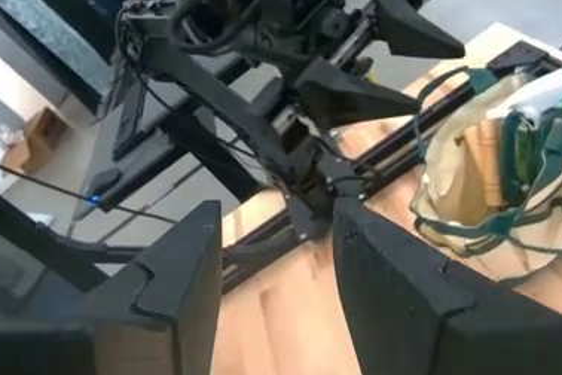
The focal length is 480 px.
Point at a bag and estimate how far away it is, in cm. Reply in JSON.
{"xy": [559, 188], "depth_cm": 43.0}
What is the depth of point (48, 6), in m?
5.142
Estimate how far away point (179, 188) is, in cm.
314.5
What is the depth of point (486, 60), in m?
0.771
